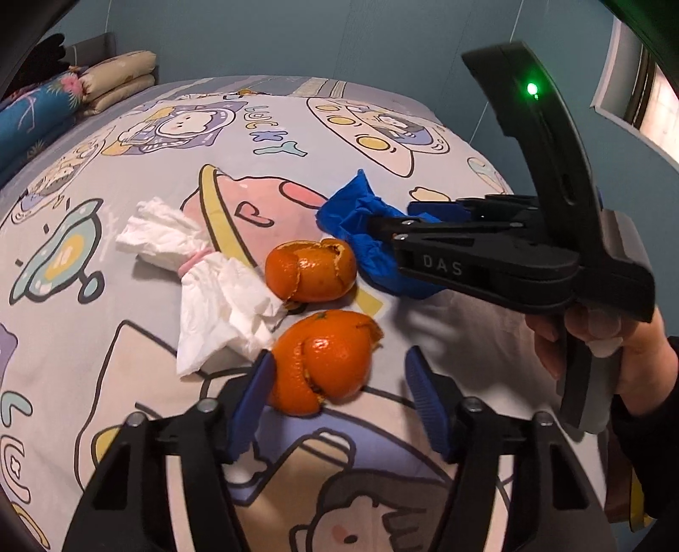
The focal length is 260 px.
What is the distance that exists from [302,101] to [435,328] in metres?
0.525

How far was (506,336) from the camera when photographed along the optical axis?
168mm

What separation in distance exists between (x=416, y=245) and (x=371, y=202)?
0.080 metres

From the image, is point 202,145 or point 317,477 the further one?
point 202,145

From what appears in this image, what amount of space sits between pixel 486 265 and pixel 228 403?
103mm

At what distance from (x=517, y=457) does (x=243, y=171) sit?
322 millimetres

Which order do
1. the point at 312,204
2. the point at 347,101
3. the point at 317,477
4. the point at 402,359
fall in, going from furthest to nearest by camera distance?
1. the point at 347,101
2. the point at 312,204
3. the point at 402,359
4. the point at 317,477

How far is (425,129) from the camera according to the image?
42.3 centimetres

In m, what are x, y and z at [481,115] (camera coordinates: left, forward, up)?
(-0.824, 1.107, 1.005)

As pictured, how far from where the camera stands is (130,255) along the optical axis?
0.166 m

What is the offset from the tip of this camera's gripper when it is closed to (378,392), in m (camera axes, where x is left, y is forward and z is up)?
(-0.022, 0.009, -0.024)

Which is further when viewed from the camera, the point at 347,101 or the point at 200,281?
the point at 347,101

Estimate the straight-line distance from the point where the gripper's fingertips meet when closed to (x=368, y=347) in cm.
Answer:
1.6

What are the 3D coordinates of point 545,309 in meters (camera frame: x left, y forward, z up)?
(-0.074, 0.072, -0.008)

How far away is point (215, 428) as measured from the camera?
6.6 cm

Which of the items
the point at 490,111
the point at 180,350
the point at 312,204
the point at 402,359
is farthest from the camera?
the point at 490,111

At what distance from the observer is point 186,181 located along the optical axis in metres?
0.233

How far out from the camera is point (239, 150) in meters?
0.291

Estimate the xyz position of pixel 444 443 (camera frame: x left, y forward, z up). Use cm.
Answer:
(-3.2, 6.6, -4.8)

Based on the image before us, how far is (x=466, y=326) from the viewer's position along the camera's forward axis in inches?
6.84

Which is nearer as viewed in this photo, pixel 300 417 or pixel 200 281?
pixel 300 417

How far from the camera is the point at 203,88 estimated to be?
30.65 inches

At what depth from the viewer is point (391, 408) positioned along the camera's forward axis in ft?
0.437

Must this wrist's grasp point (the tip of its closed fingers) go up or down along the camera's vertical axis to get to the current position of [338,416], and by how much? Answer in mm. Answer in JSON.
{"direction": "down", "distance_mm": 34}

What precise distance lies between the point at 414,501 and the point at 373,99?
1.111 meters

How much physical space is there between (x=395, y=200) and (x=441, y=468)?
0.783ft

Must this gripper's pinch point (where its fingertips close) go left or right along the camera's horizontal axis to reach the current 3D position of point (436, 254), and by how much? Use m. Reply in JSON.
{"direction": "right", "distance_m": 0.040}
